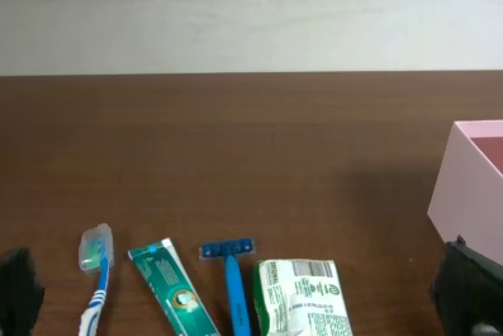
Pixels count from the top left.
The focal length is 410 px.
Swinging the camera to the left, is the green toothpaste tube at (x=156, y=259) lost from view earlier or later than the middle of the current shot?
Later.
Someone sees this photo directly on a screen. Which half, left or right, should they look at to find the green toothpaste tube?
Left.
